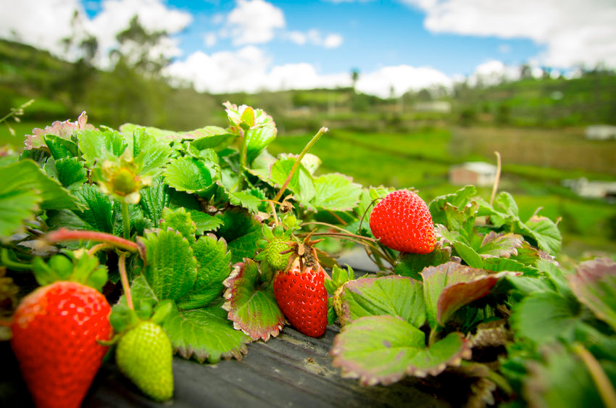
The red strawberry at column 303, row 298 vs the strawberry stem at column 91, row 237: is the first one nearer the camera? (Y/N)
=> N
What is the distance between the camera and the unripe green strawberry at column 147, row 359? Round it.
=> 17 cm
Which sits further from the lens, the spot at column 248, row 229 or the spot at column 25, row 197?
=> the spot at column 248, row 229
